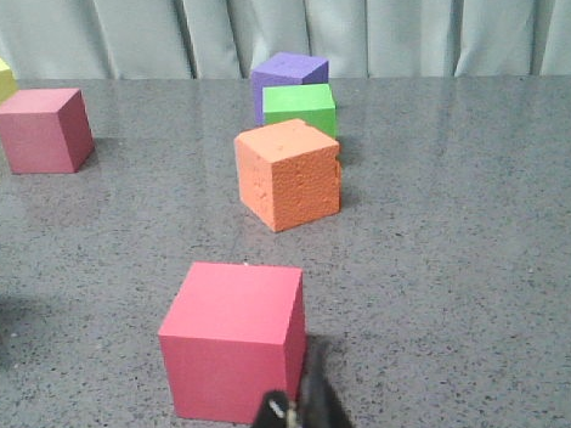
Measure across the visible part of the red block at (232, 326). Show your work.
True span ≈ 8.2 cm
Edge pixels: (228, 420), (235, 265)
Span in the image = sqrt((235 - 228)^2 + (420 - 265)^2) = 155 px
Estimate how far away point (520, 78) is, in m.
0.713
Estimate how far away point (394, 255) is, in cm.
43.1
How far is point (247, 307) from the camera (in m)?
0.298
